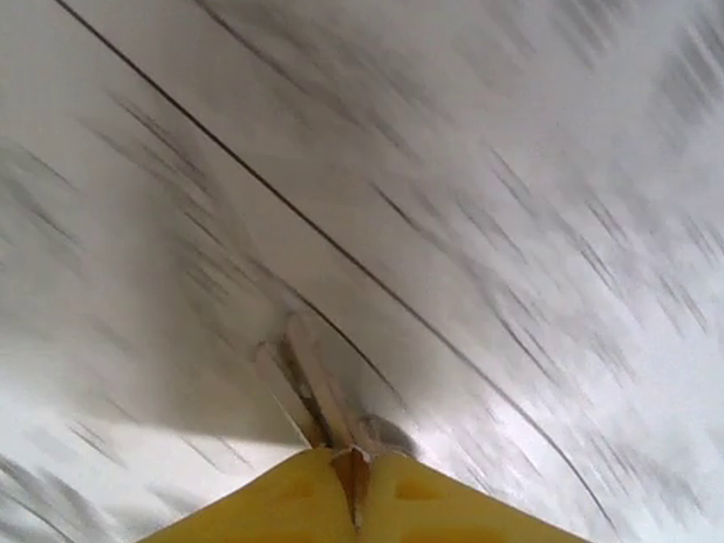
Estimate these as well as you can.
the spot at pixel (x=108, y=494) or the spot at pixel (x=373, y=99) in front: the spot at pixel (x=373, y=99)
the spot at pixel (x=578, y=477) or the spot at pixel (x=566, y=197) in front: the spot at pixel (x=566, y=197)
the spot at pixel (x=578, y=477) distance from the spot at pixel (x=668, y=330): 2.9 cm
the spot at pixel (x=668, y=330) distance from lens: 10.2 cm
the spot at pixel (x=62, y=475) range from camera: 10.0 cm
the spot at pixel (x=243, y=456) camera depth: 10.3 cm
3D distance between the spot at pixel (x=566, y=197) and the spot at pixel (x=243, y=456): 6.1 cm
